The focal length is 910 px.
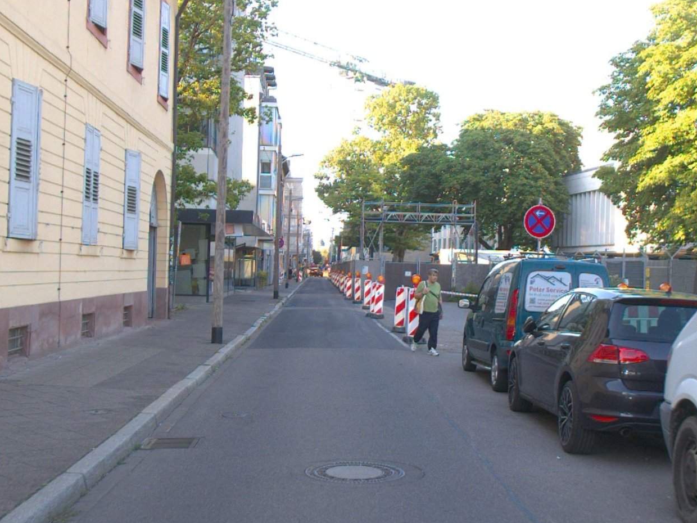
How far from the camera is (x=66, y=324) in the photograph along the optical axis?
583 inches

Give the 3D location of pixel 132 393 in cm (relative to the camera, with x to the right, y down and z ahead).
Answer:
(-249, 145, 1043)

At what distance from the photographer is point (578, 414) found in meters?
7.81

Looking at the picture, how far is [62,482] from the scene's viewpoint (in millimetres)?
6096

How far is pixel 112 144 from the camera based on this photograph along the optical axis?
702 inches

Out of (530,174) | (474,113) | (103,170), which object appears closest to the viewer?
(103,170)

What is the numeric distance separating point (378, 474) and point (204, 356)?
348 inches

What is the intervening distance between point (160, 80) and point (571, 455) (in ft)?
57.4

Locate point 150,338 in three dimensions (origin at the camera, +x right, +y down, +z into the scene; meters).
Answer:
(-3.97, 1.48, 18.14)

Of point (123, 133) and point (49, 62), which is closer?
point (49, 62)

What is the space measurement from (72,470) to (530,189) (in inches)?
2537

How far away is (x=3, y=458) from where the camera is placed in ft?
22.1

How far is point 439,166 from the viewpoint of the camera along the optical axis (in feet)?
235

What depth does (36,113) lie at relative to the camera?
12609 millimetres

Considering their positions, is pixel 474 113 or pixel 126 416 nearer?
pixel 126 416

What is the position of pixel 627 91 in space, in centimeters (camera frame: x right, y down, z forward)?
(1377, -797, 4491)

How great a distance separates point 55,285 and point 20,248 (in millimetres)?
1885

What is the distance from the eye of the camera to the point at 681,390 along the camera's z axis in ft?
20.3

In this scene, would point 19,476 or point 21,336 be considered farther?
point 21,336

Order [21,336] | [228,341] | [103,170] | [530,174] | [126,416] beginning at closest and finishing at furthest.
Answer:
1. [126,416]
2. [21,336]
3. [103,170]
4. [228,341]
5. [530,174]

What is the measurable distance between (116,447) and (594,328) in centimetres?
422

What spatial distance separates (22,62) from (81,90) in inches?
119

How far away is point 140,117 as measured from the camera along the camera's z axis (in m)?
20.2
